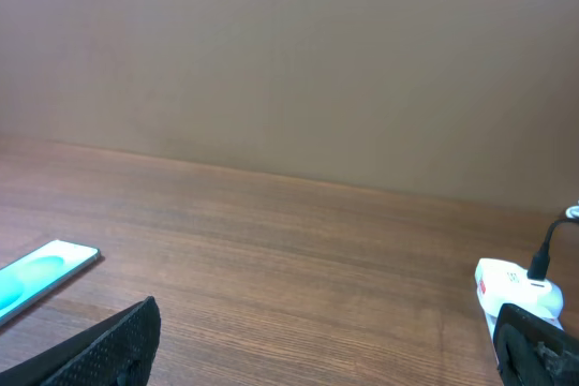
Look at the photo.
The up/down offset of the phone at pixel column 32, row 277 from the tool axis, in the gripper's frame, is 15.3 cm down.
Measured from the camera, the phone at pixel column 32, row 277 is 35.0 cm away.
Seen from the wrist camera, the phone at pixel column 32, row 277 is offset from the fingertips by 30.2 cm left.
